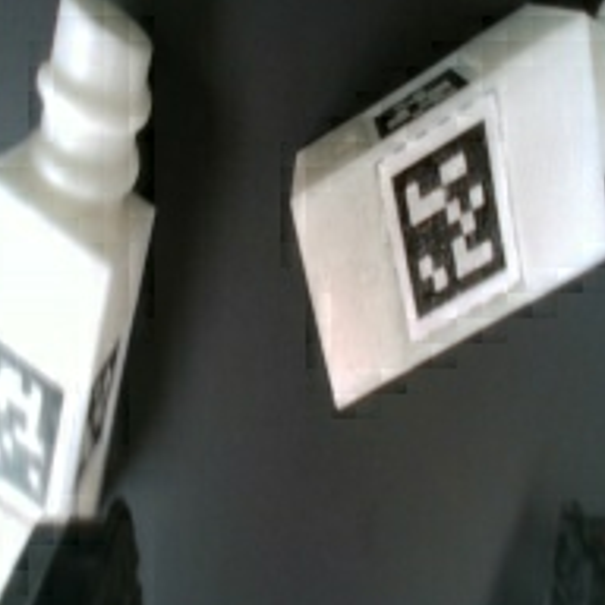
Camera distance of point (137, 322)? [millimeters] Depth: 146 millimeters.
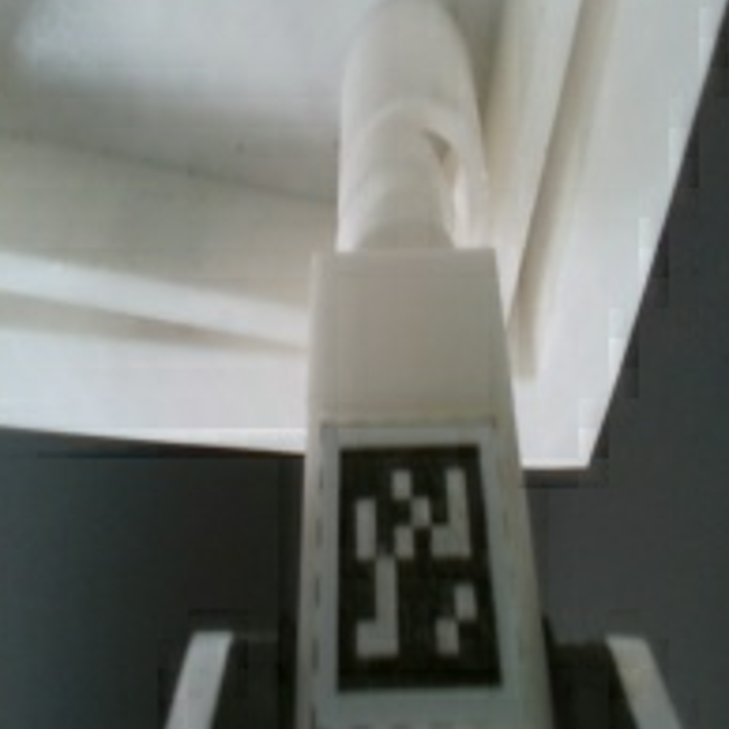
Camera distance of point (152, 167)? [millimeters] Depth: 159 millimeters.
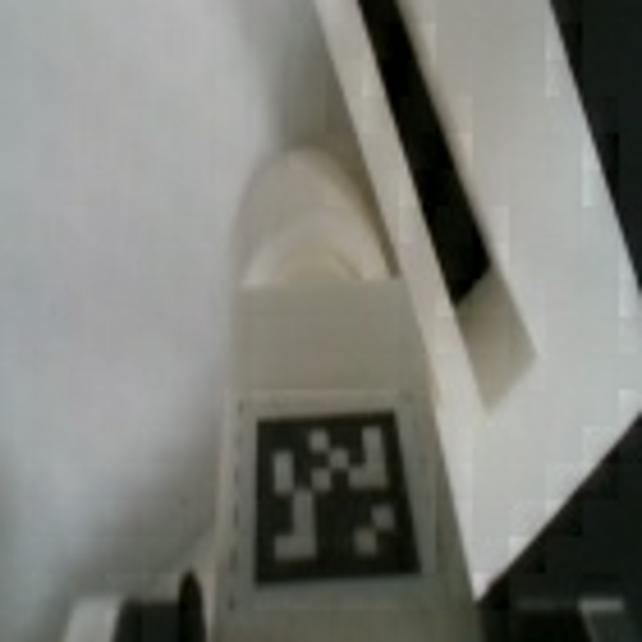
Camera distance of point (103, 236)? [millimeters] Depth: 160 millimeters.
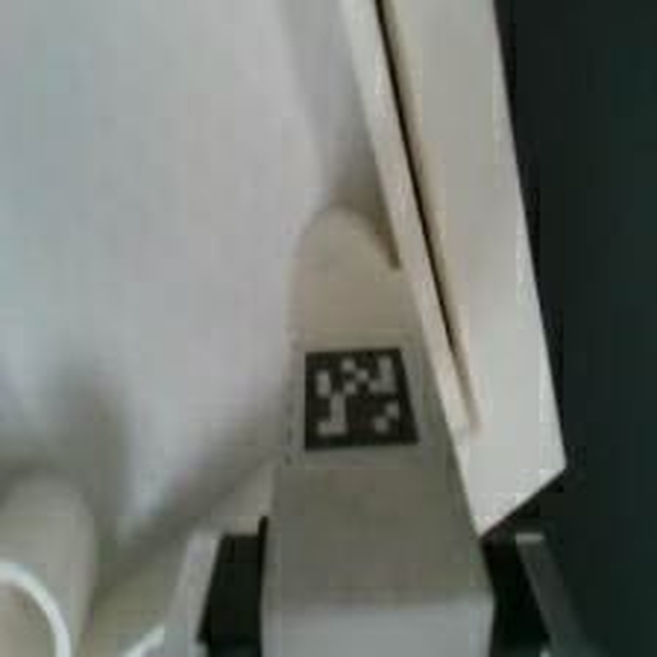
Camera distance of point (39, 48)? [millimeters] Depth: 130 millimeters.
